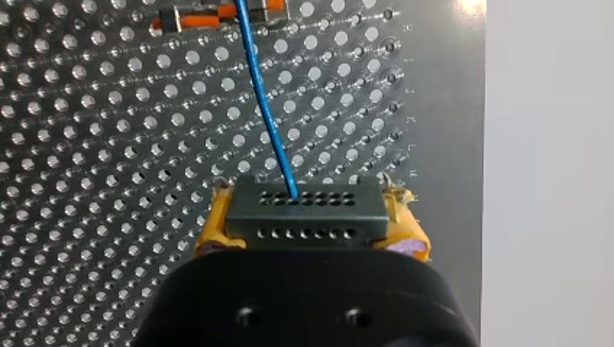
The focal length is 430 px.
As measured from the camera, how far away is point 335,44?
0.29 m

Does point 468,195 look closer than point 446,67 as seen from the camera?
No

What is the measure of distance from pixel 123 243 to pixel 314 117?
7.28 inches

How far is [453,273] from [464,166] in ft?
0.30

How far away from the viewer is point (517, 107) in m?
0.30

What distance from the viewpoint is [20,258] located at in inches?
14.06

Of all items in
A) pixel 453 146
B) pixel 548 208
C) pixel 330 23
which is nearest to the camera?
pixel 330 23

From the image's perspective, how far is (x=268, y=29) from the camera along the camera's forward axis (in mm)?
283

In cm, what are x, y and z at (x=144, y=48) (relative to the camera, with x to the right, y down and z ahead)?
(-10.9, -8.7, 29.2)

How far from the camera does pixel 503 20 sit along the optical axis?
0.28m

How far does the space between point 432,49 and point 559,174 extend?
13.7 cm

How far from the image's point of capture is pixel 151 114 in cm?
30.8

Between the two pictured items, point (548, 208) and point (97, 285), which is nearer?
point (548, 208)

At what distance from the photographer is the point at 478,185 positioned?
317mm

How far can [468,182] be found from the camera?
0.32 meters

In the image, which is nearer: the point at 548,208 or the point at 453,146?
the point at 453,146

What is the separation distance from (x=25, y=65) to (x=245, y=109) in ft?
0.50

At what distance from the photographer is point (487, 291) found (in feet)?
1.17

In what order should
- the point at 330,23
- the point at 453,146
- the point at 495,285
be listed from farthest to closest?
1. the point at 495,285
2. the point at 453,146
3. the point at 330,23

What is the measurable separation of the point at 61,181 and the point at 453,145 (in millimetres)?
292

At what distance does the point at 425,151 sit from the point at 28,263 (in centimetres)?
33.0

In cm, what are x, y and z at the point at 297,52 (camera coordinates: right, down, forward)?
(-0.5, -8.4, 28.8)

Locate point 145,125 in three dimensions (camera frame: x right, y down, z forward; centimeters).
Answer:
(-11.5, -3.8, 31.1)
